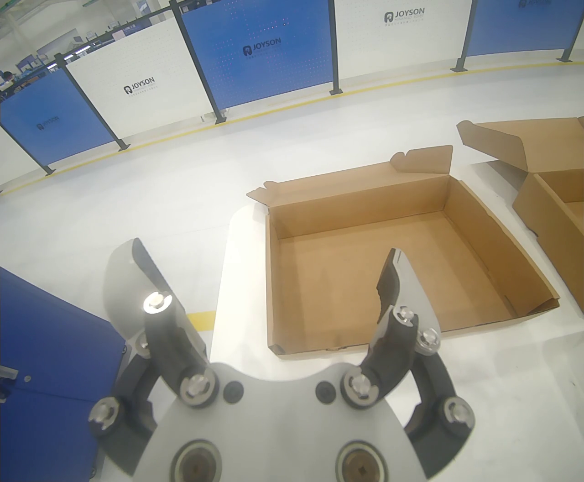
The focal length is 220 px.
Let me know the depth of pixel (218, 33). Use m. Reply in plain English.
The estimated depth of pixel (218, 33) from the camera is 2.10 m.

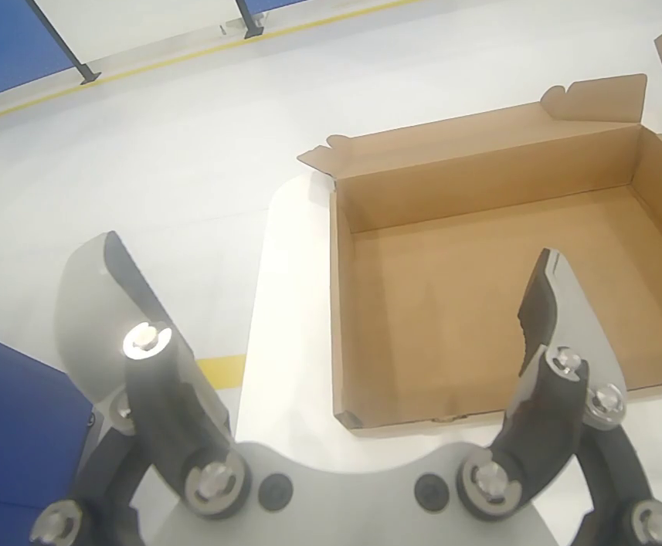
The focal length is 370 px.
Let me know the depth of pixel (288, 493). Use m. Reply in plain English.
The estimated depth of pixel (288, 493) from the camera is 0.07 m.

